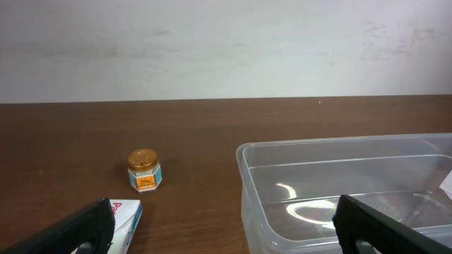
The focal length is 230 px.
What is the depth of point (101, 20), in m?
0.501
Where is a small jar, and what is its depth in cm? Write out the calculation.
Location: (145, 170)
Edge pixels: (141, 150), (147, 190)
Apparent size = √((147 − 141)² + (190 − 150)²) = 40 px
Actual size ≈ 5.7 cm
Depth = focal length × actual size / apparent size = 230 × 5.7 / 40 = 32.8 cm
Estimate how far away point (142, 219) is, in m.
0.286
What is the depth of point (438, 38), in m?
0.651
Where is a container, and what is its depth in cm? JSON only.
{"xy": [388, 169], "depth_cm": 33.0}
